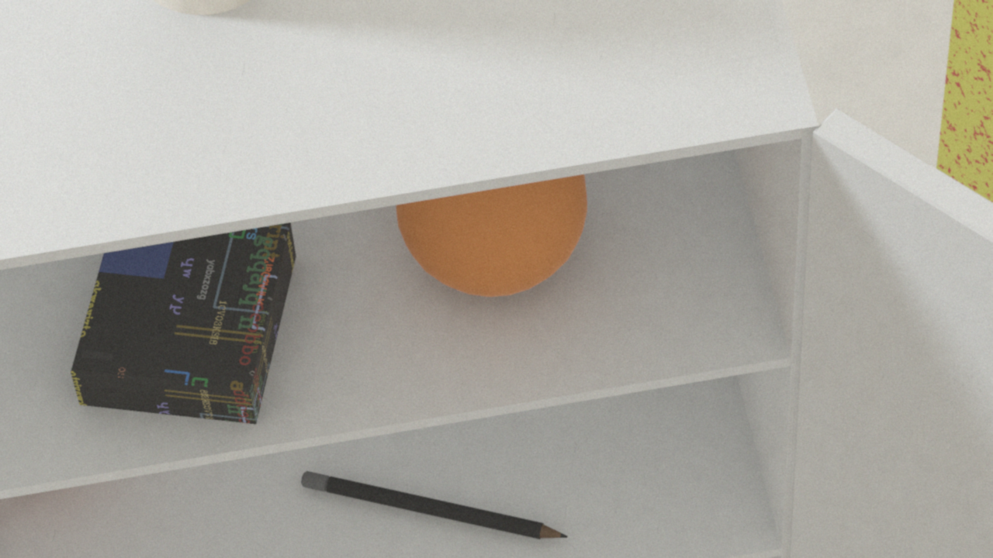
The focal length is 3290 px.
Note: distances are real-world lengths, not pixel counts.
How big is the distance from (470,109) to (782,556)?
0.320 metres

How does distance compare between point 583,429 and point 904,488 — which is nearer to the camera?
point 904,488

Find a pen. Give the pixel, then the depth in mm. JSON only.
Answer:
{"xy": [428, 506], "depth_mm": 1414}

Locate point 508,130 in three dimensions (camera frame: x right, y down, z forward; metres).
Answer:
(0.004, -0.053, 1.170)

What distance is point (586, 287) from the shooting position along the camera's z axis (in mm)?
1307

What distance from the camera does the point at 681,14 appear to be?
1.198 m

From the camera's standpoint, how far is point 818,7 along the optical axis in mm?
2887

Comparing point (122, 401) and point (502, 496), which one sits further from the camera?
point (502, 496)

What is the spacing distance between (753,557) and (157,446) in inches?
11.02

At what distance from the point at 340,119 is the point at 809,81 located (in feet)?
5.571

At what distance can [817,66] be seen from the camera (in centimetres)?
284.9

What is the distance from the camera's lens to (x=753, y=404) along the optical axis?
1.415m

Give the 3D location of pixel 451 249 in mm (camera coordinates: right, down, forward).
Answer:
(-17, -11, 1262)

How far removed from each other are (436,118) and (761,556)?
31.9 cm

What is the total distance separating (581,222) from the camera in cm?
128.0

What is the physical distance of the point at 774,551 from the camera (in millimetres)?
1403

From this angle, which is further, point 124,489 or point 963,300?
point 124,489

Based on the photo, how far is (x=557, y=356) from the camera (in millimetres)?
1289
